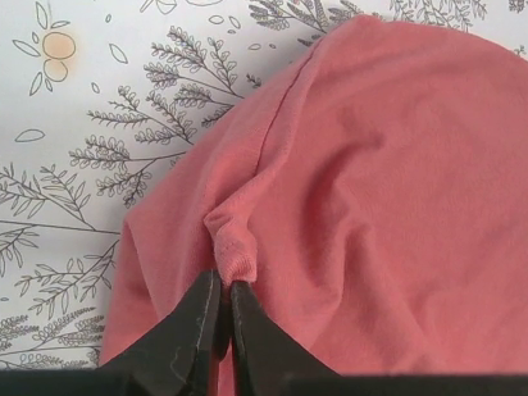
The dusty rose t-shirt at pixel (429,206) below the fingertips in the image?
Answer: No.
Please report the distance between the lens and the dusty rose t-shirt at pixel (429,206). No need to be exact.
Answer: Maybe 27 centimetres.
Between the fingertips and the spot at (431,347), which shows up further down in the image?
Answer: In the image, the spot at (431,347) appears further down.
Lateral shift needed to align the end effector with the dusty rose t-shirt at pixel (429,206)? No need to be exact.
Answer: Looks like 11 centimetres right.
